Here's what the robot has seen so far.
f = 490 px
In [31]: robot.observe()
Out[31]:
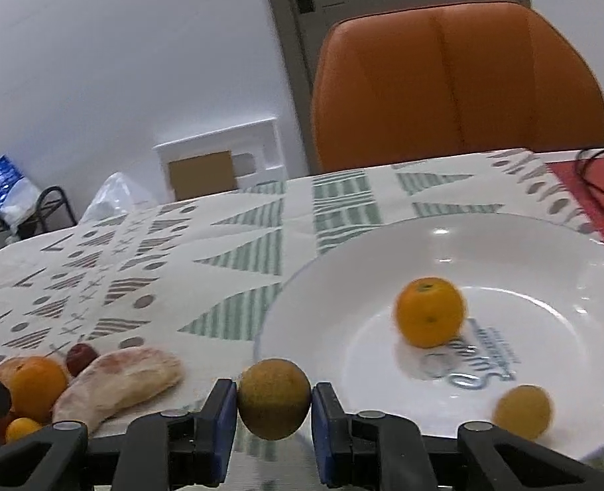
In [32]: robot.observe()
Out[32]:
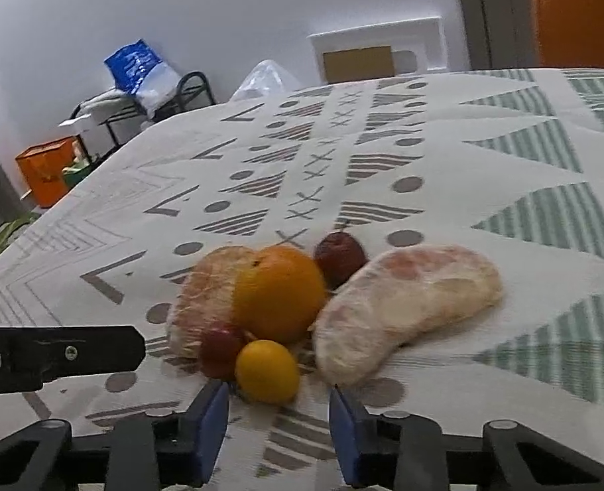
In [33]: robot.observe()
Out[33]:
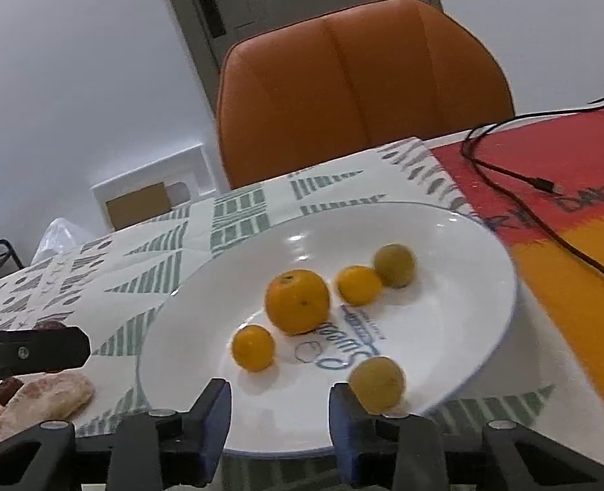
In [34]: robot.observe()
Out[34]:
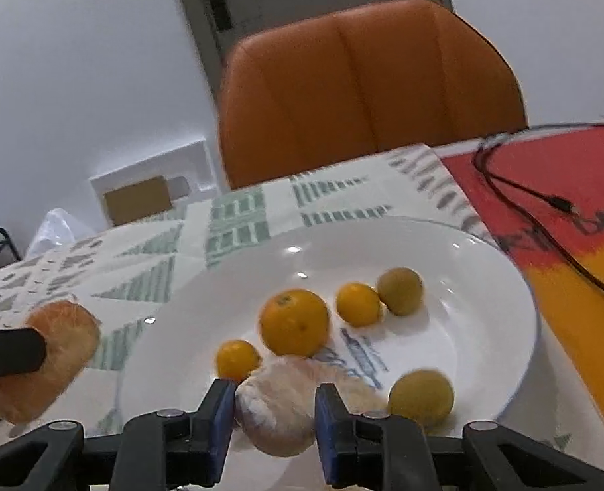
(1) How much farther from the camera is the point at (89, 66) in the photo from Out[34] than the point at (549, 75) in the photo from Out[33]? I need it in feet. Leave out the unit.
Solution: 1.6
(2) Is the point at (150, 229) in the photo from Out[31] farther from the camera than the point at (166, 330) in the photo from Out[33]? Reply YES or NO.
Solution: YES.
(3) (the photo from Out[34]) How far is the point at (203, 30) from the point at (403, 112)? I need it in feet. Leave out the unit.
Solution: 3.4
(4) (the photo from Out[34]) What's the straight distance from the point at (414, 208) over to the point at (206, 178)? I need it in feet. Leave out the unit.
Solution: 4.7
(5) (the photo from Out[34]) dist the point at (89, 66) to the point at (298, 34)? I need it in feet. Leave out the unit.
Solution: 3.7
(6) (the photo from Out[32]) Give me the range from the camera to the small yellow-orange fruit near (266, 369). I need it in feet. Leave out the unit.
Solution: 0.6
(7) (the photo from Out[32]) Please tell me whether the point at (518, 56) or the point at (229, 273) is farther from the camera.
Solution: point at (518, 56)
